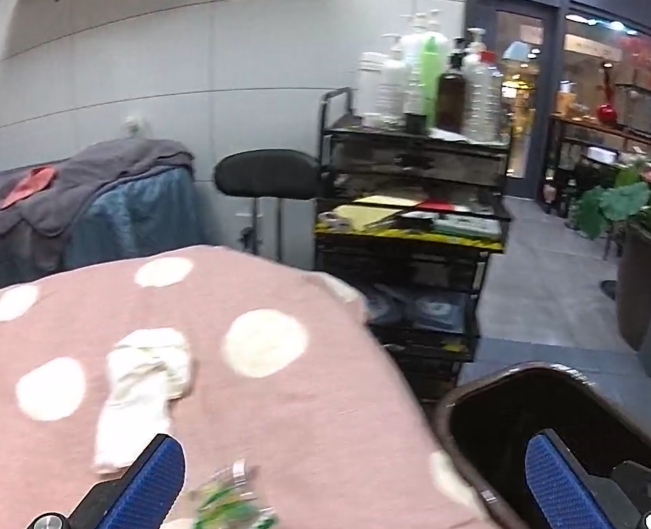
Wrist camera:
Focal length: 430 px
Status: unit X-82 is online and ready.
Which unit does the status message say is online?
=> Unit X-82
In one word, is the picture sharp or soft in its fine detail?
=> Soft
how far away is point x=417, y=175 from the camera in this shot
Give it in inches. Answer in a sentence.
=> The distance from the camera to point x=417, y=175 comes out to 29.7 inches.
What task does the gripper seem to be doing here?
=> Probably tidying up litter
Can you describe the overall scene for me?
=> A bed or table covered with a pink cloth with pale dots fills the foreground, with a crumpled white cloth and a clear and green wrapper on it. Behind it are a black stool and a black rolling cart with pump bottles on top. A glass doorway and a leafy plant are on the right, and blue gripper pads show at the bottom edge.
